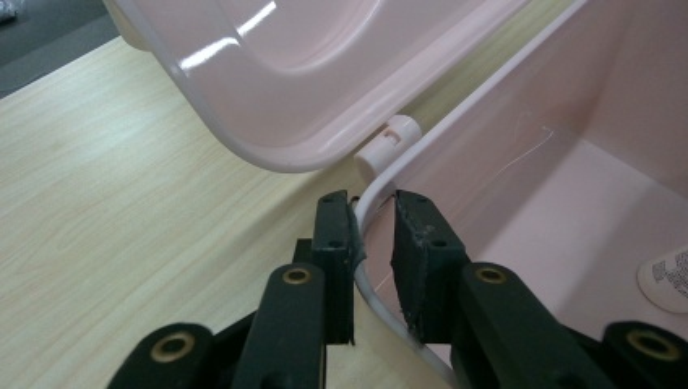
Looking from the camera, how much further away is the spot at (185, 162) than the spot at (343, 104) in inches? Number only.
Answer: 3.7
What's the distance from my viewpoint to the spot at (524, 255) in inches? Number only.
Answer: 8.4
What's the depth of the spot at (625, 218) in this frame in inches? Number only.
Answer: 8.8
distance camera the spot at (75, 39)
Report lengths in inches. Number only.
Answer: 51.5
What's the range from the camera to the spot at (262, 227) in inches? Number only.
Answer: 9.1
